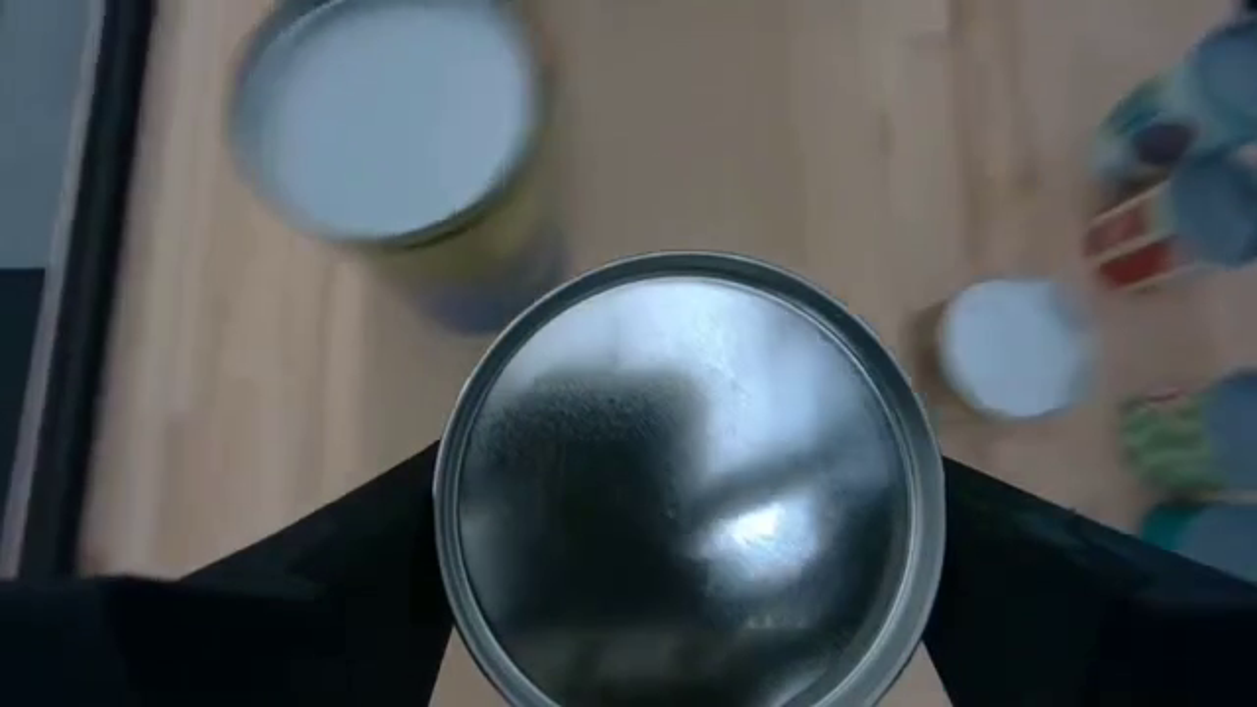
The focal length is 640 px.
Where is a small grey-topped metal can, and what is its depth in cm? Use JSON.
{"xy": [692, 464], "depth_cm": 8.7}
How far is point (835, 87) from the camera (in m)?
0.408
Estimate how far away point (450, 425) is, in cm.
8.7
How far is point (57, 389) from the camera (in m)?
0.352
